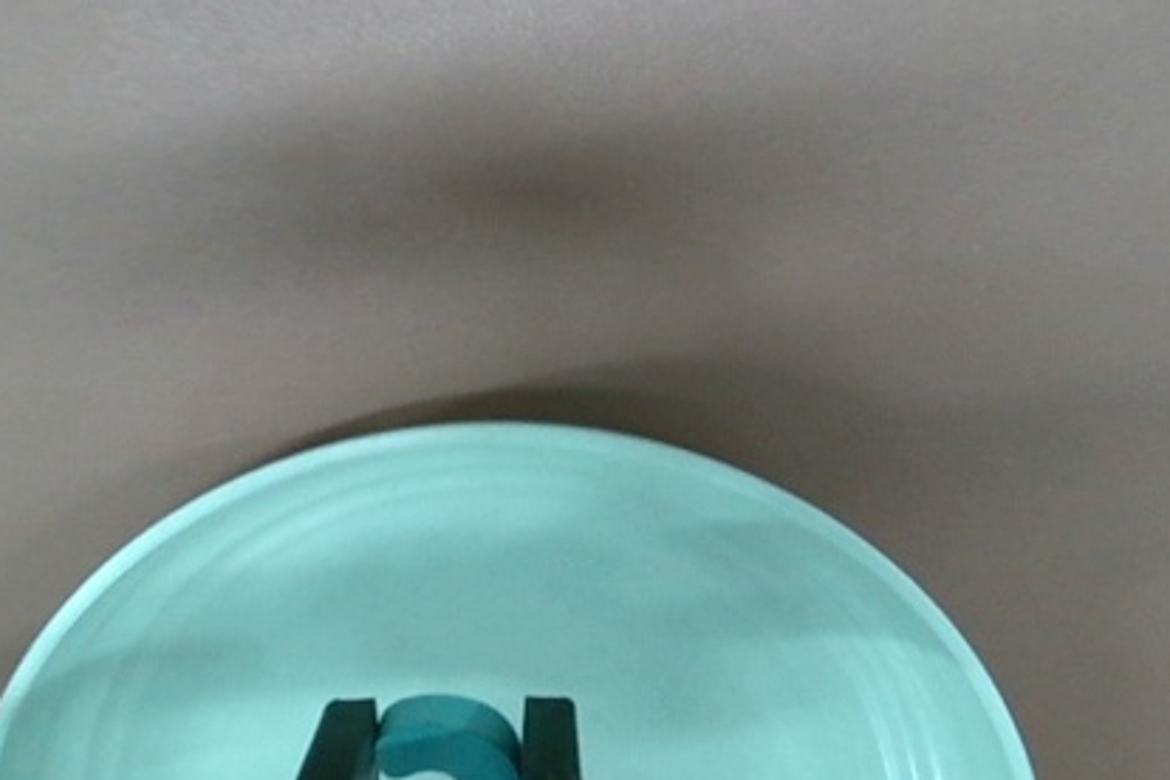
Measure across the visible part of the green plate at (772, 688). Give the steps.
Physical size: about 16.4 cm
Opposite edges: (47, 629), (1017, 730)
Size in the image = sqrt((1017 - 47)^2 + (730 - 629)^2) = 975 px
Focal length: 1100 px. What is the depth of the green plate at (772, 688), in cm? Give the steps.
Depth = focal length * physical size / size in the image = 1100 * 16.4 / 975 = 18.5 cm
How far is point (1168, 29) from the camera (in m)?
0.18
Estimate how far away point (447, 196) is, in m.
0.19
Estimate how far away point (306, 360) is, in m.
0.20
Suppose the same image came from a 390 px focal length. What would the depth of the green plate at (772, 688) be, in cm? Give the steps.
Depth = focal length * physical size / size in the image = 390 * 16.4 / 975 = 6.6 cm
